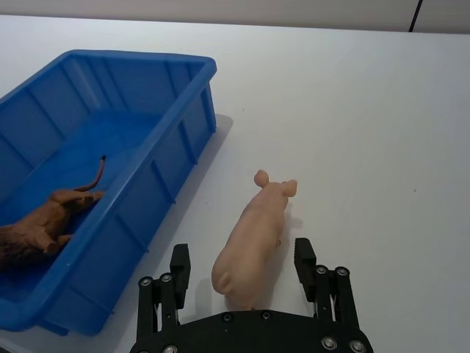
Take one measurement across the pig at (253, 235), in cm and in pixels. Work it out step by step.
True size ≈ 8.3 cm
Opposite edges: (229, 301), (274, 182)
Size in pixels = √((274 - 229)² + (301 - 182)²) = 127 px
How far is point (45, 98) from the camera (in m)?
0.288
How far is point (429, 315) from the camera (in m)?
0.175
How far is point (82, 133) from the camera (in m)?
0.323
